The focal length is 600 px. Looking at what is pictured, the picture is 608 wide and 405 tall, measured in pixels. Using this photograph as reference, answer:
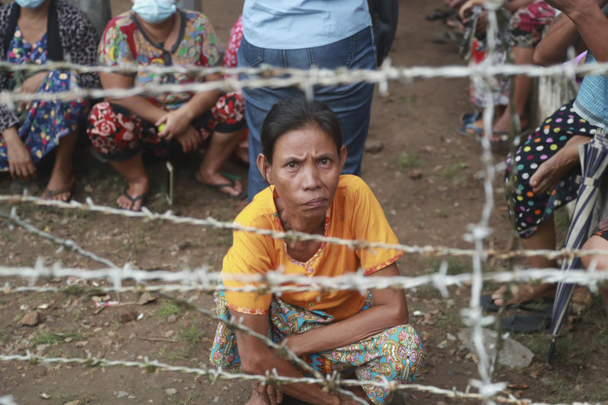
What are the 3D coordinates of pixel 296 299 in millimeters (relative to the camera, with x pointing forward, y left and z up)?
(2227, 29, -359)

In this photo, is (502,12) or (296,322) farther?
(296,322)

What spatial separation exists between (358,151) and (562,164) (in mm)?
866

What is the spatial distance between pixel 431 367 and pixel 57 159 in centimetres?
286

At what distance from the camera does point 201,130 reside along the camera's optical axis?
4125mm

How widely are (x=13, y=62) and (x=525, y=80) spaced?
3.72 metres

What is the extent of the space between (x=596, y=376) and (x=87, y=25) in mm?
3672

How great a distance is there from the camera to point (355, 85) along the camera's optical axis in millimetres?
2467

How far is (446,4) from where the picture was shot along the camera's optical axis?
7.61 meters

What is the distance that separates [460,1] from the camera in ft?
18.4

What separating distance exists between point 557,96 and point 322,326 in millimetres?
2816

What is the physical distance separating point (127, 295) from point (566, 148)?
2271 mm

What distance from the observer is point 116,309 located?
10.1 feet

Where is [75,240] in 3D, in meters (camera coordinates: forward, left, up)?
(3.70, 1.40, -0.23)

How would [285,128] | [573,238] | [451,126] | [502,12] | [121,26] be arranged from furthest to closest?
[451,126] → [121,26] → [573,238] → [285,128] → [502,12]

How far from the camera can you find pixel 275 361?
84.2 inches

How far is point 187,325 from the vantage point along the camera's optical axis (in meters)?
2.94

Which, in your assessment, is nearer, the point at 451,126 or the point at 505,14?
the point at 505,14

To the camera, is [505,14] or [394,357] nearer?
[505,14]

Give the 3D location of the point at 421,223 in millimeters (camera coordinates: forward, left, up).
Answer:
(3869, -754, -132)

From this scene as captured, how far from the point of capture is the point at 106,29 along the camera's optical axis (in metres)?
3.84

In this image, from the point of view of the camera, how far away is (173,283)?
3.65 m

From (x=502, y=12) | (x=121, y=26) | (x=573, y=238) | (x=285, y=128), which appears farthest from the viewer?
(x=121, y=26)
